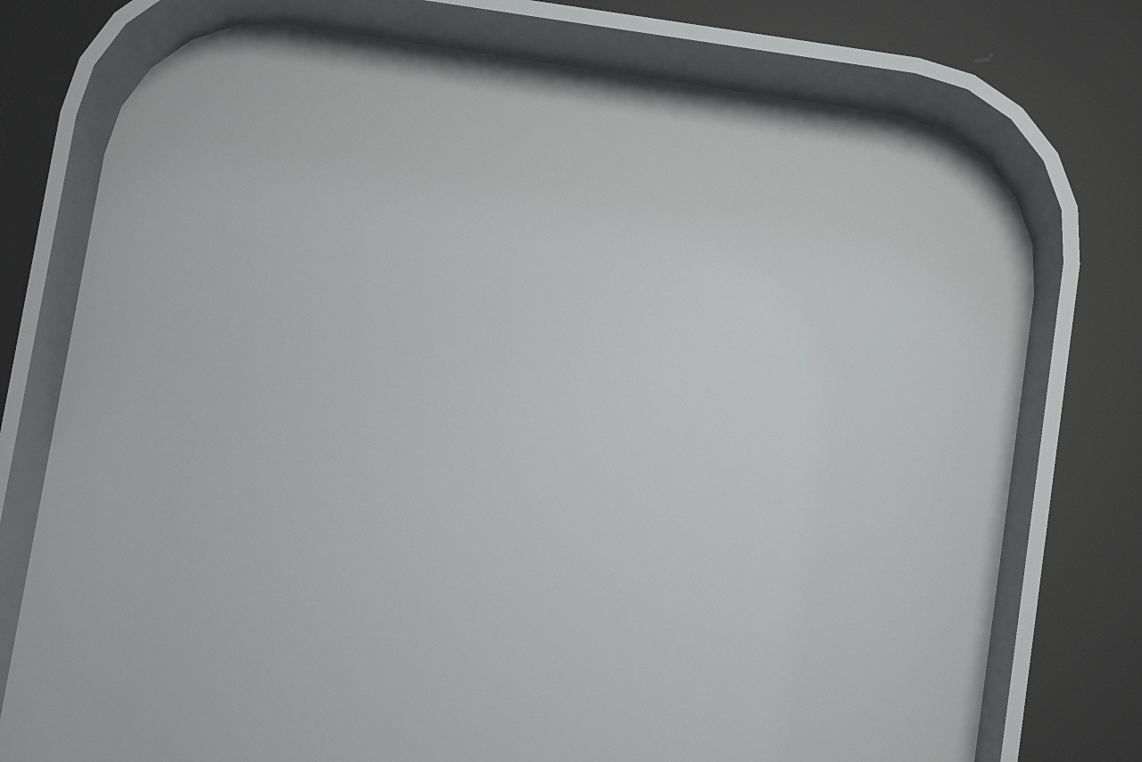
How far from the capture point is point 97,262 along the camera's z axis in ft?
1.735

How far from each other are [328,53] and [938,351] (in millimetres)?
136

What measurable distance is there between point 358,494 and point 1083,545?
0.144 metres

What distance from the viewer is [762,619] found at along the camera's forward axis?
0.518 m

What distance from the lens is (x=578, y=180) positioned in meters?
0.532

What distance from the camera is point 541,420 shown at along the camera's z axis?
52.4 centimetres

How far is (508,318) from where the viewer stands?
0.527 metres

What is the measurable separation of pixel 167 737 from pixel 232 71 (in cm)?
13.4

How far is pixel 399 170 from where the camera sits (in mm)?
532

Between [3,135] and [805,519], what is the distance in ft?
0.588

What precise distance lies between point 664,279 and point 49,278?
4.75 inches

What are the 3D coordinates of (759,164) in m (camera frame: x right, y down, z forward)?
(0.038, -0.043, 0.532)

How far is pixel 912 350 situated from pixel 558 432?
0.072 metres

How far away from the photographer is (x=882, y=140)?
0.533m

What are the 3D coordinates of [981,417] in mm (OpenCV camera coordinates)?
(81, 7, 525)

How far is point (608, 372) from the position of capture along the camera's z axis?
1.725 feet

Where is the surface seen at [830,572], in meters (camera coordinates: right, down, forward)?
(0.051, 0.038, 0.520)

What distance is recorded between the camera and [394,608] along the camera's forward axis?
0.518m
